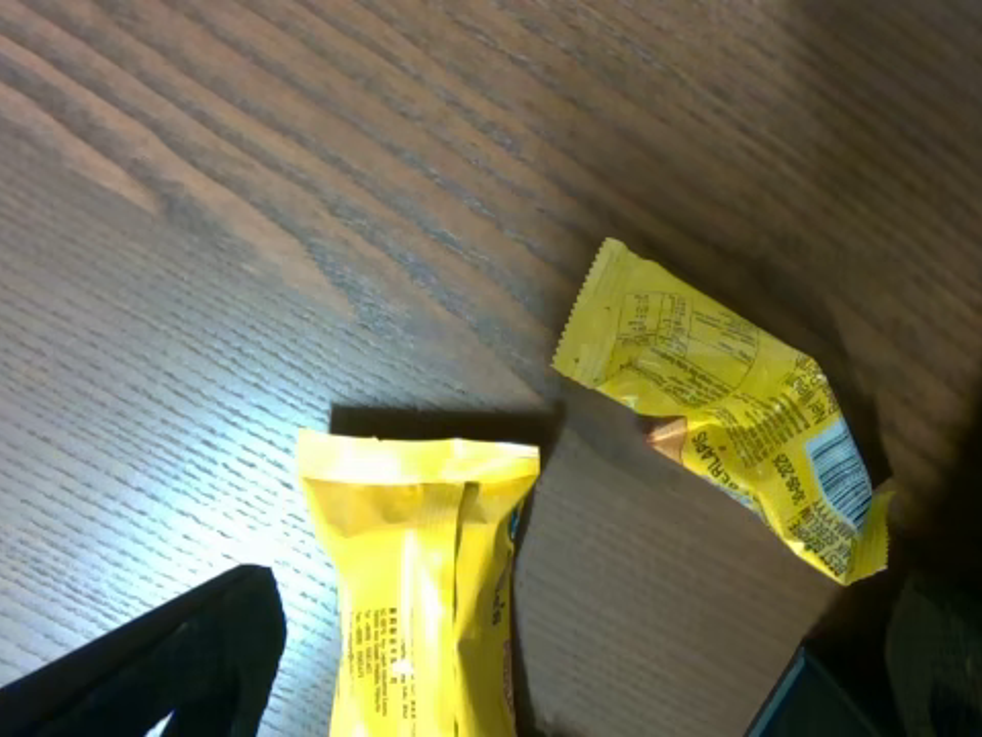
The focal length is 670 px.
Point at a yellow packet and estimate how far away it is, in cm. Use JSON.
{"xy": [661, 349], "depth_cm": 16.0}
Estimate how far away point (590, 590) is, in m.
0.204
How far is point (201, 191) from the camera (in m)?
0.181
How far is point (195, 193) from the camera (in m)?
0.181
